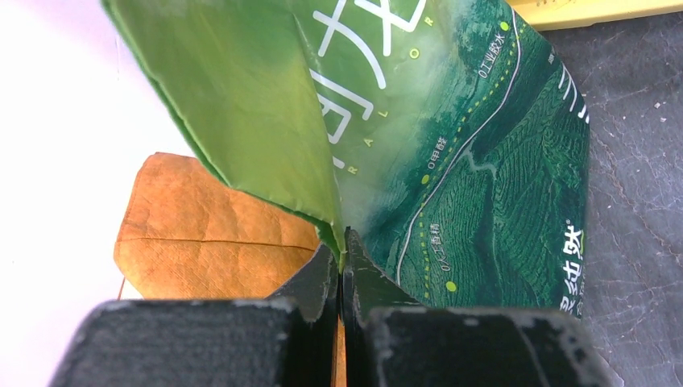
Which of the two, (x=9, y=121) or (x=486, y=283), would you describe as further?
(x=9, y=121)

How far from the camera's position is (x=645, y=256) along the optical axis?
0.229 meters

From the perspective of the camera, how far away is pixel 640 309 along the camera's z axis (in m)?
0.232

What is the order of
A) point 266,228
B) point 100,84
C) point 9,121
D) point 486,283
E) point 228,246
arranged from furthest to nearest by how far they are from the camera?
point 100,84
point 9,121
point 266,228
point 228,246
point 486,283

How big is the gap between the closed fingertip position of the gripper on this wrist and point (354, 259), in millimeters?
41

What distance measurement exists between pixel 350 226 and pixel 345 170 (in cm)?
2.4

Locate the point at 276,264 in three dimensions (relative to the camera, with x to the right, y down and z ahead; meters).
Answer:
(-0.058, 0.058, 0.289)

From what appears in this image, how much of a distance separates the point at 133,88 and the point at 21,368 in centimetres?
36.1

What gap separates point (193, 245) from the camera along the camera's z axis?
0.274 m

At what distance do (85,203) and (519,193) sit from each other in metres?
0.492

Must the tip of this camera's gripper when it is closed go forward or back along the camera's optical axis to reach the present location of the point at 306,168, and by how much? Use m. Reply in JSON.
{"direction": "back", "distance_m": 0.027}

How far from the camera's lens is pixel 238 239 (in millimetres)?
291

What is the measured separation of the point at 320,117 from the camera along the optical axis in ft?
0.474

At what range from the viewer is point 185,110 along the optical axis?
0.091 metres

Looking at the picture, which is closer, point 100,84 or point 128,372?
point 128,372

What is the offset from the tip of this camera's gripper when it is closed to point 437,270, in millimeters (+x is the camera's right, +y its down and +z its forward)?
(46, 18, 20)

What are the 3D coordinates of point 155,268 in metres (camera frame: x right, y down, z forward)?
(-0.142, 0.055, 0.256)

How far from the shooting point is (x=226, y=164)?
97mm

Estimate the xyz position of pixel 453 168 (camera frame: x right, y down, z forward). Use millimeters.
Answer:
(53, -13, 172)

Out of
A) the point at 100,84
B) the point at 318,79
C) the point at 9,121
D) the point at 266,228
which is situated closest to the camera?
the point at 318,79

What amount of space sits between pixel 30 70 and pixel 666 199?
638 millimetres

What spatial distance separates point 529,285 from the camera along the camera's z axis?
17.7 centimetres

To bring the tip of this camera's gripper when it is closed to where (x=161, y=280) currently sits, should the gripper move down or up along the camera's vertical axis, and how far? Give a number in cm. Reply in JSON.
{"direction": "down", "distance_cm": 4.4}

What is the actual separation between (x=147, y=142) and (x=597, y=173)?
1.708 ft

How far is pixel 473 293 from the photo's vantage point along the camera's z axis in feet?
0.564

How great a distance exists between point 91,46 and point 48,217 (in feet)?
0.749
